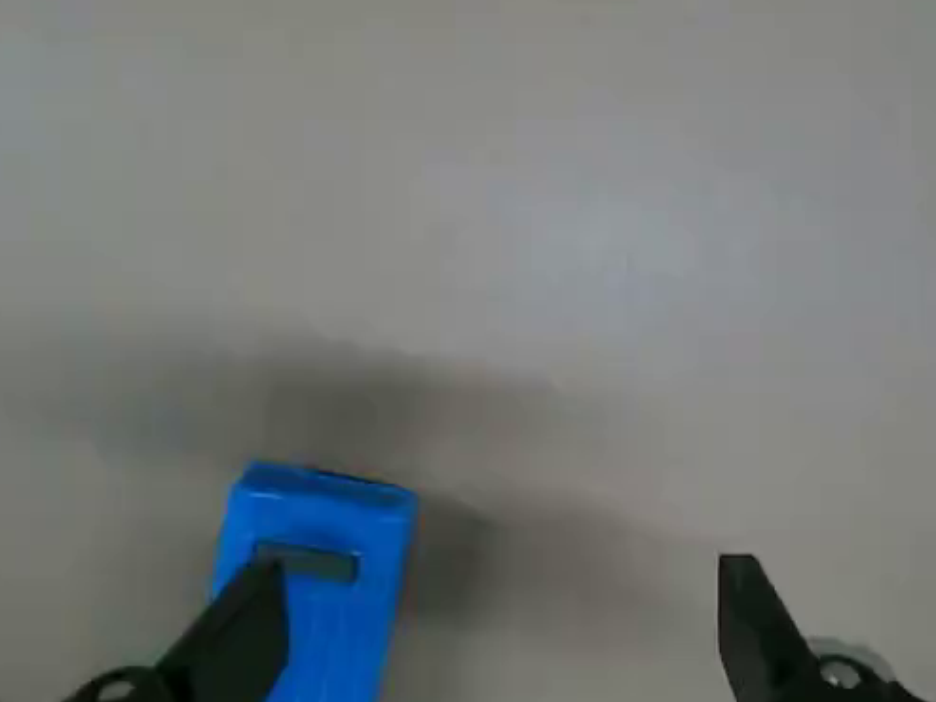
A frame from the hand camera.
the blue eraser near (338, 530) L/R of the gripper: Left.
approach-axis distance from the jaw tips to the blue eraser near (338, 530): 57mm.
